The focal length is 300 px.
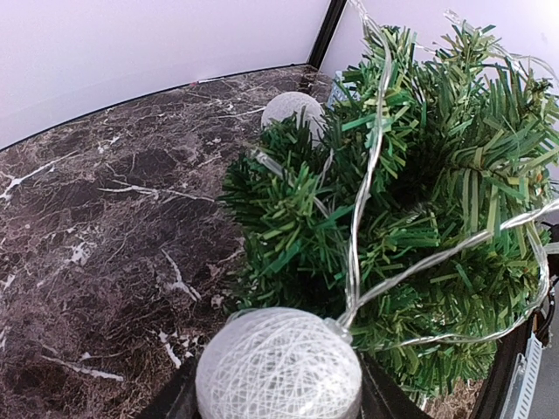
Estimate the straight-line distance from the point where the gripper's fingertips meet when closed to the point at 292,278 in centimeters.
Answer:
3.8

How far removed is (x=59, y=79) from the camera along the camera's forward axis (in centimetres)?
36.0

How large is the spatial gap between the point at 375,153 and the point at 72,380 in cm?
29.3

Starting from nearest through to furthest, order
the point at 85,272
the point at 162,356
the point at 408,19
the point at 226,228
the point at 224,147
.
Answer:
the point at 162,356 < the point at 85,272 < the point at 226,228 < the point at 224,147 < the point at 408,19

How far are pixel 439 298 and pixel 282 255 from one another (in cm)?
6.2

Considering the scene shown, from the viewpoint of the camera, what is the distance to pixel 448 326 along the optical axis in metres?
0.09

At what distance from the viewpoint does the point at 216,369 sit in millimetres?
69

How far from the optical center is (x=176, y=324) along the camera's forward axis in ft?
0.87

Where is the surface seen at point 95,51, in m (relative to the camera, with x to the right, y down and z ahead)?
(-0.283, -0.256, 0.376)

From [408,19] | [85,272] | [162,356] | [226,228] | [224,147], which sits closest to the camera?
[162,356]

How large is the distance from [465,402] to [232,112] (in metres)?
0.58

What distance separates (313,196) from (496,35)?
2.359 feet

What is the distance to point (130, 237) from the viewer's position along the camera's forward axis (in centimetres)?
30.8

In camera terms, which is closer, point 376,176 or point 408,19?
point 376,176

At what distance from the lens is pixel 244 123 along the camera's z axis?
0.50 meters

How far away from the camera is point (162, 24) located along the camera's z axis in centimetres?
43.0

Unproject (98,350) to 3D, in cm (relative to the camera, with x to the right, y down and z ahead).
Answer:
(-16.1, 12.9, 22.4)

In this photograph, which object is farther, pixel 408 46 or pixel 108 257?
pixel 108 257

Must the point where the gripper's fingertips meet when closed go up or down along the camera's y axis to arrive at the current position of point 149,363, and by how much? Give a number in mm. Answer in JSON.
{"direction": "down", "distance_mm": 85}

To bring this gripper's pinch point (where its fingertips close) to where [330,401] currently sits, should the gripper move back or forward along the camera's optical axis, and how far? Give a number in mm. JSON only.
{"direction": "back", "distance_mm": 30}

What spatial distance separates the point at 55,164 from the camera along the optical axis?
337 mm

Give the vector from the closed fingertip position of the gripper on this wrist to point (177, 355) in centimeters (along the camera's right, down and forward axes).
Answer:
(-9.0, 8.0, 15.3)

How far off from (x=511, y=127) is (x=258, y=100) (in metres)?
0.53

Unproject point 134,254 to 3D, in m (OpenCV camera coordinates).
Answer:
(-0.148, 0.047, 0.298)

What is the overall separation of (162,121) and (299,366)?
461mm

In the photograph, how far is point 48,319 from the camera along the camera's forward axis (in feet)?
0.73

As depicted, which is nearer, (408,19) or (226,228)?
(226,228)
